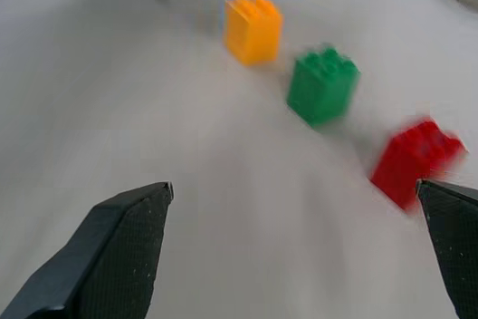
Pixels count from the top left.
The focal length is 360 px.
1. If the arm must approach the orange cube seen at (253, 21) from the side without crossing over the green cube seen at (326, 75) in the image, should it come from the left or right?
Left
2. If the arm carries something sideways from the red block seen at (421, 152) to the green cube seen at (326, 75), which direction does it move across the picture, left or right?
Left
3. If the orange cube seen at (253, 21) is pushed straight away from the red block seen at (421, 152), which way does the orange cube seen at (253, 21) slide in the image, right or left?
Left
